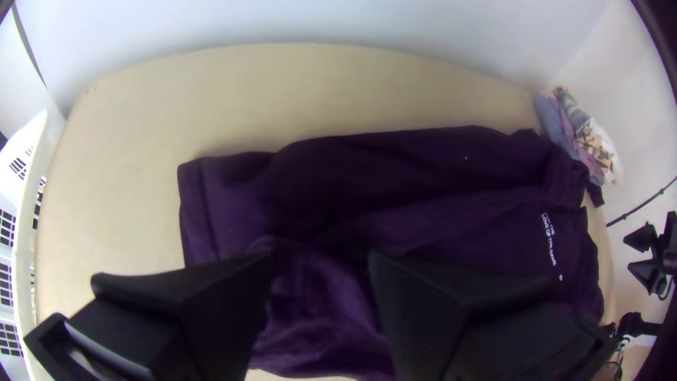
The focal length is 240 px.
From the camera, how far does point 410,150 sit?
0.737ft

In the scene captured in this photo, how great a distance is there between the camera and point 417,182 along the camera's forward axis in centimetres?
20.1

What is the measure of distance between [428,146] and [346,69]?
0.149 m

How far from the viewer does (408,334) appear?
0.067 meters

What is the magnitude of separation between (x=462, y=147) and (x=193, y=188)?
27.8cm

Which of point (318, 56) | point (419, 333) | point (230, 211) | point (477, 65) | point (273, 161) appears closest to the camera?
point (419, 333)

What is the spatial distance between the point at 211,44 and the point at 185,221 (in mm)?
328

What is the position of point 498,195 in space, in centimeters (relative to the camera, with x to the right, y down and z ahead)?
(19.1, 0.0, 21.3)

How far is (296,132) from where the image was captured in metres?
0.234

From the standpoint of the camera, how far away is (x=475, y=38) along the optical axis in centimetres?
35.6

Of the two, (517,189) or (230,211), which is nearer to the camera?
(230,211)

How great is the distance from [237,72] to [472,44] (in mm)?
472

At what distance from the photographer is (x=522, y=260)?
20.7 centimetres

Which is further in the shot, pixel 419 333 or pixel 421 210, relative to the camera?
pixel 421 210

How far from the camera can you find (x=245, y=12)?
0.295m

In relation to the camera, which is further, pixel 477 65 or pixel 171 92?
pixel 477 65

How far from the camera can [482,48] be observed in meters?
0.377

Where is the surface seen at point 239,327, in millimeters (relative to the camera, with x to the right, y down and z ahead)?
(-27, 44, 69)

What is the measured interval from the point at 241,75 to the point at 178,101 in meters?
0.083

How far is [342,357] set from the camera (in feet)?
0.465

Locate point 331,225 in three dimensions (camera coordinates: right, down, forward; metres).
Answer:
(0.007, 0.020, 0.160)

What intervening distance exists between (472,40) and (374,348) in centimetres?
56.2

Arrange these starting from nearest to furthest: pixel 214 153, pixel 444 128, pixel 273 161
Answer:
pixel 273 161 < pixel 214 153 < pixel 444 128
